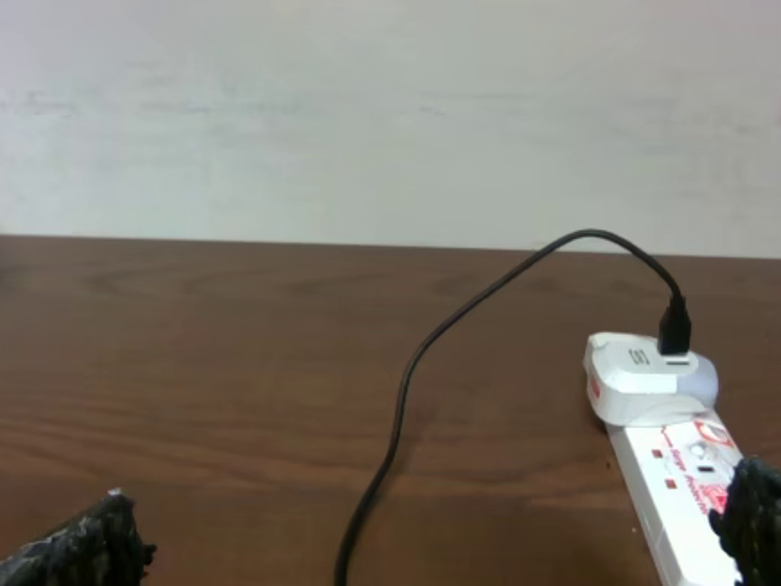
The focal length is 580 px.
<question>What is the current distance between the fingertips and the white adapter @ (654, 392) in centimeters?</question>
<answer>26.3 cm</answer>
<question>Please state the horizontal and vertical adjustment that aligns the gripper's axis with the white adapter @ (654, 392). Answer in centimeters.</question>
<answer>right 13.3 cm, then down 9.8 cm</answer>
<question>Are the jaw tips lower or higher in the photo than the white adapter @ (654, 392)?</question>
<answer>lower</answer>
